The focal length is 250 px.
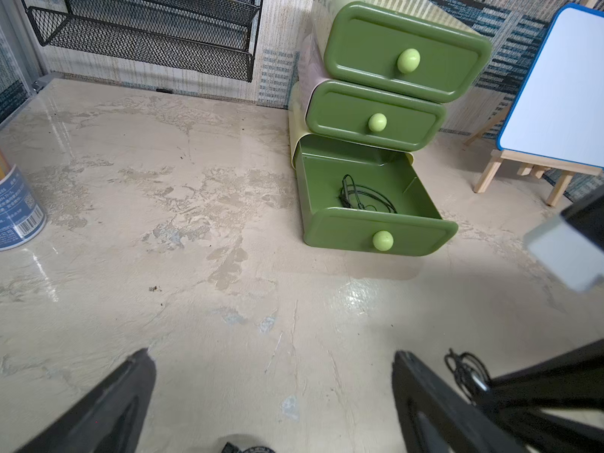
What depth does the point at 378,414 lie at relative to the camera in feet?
0.790

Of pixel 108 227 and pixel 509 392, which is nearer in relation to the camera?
pixel 509 392

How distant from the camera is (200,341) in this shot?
23.0 centimetres

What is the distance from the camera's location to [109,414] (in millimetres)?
63

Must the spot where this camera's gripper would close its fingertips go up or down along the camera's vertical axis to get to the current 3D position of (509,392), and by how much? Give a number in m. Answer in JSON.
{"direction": "down", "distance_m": 0.044}

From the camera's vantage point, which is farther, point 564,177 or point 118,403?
point 564,177

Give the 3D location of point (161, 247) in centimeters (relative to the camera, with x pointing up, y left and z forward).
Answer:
(-2.2, 16.3, 27.6)

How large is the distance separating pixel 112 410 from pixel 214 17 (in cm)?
58.9

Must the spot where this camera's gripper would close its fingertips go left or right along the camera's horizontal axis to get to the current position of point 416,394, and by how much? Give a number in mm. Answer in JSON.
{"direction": "right", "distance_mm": 46}

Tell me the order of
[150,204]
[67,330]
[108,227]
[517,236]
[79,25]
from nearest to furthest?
[67,330] < [108,227] < [150,204] < [79,25] < [517,236]

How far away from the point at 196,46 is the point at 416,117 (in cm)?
40.5

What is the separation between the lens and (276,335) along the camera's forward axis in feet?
0.837

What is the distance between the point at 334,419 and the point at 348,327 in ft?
0.272

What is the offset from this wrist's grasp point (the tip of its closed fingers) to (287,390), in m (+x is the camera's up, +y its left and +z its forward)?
(-0.089, 0.004, 0.133)

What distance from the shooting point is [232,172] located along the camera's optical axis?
39.0 cm

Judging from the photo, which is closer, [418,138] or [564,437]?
[564,437]

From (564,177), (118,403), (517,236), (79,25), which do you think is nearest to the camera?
(118,403)

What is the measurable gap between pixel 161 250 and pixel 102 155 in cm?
18.8

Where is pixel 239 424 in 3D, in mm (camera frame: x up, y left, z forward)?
(-149, 51, 203)

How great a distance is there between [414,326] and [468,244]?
20.1 centimetres

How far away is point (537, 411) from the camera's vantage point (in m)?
0.157

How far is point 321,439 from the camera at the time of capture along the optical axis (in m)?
0.216

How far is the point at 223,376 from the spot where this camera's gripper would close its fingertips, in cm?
15.7

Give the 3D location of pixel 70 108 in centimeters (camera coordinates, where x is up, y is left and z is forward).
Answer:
(18.7, 39.0, 38.0)

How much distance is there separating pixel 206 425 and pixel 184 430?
0.017m

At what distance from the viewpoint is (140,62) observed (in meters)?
0.471

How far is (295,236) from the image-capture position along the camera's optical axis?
0.346m
